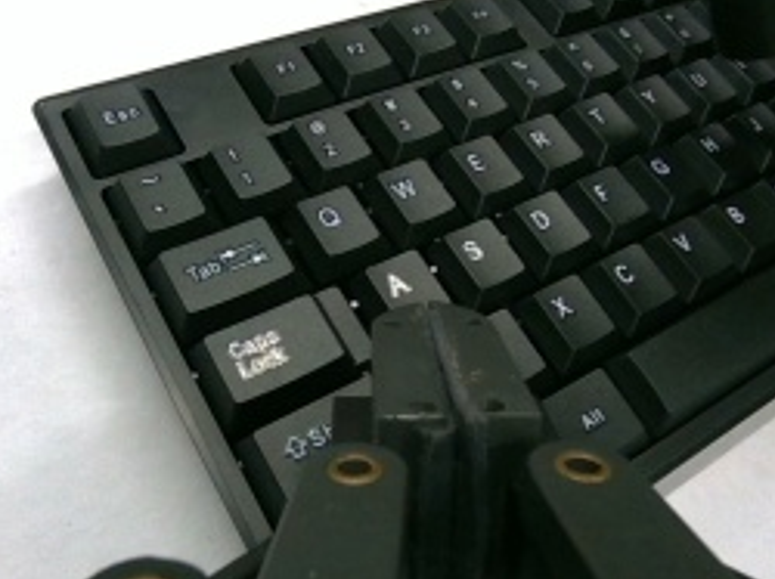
width (the key @ (227, 274)): 0.6 in
